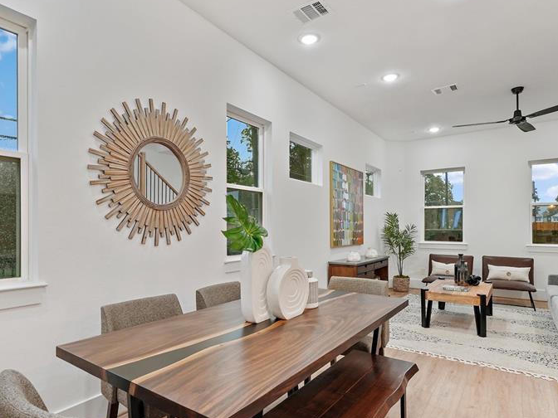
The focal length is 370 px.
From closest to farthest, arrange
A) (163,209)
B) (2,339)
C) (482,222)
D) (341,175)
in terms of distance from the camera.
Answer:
1. (2,339)
2. (163,209)
3. (341,175)
4. (482,222)

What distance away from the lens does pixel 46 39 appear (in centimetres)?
203

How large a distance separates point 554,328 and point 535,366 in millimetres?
1480

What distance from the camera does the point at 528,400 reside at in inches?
99.8

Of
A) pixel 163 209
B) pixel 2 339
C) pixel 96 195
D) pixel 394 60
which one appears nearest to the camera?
pixel 2 339

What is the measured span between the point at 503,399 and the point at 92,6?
374 cm

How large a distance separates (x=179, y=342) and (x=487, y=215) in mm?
6462

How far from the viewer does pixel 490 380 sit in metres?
2.87

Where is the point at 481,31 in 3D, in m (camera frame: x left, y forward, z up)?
(-1.73, 3.35, 1.52)

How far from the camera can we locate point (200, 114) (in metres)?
3.01

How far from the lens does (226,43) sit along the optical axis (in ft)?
10.9

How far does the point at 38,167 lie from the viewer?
6.36 feet

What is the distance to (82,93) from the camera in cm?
218

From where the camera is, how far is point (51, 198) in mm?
1999

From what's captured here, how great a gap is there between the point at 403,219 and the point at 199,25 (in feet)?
18.0

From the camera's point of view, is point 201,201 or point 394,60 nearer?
point 201,201

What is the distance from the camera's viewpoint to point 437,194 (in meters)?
7.10

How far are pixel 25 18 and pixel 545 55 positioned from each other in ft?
14.4

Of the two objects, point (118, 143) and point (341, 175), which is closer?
point (118, 143)

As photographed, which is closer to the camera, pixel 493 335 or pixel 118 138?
pixel 118 138

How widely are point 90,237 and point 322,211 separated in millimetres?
3166

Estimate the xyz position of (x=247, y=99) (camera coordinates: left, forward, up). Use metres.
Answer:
(0.31, 3.57, 1.03)

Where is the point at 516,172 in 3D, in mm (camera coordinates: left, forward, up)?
(-3940, 6318, 578)
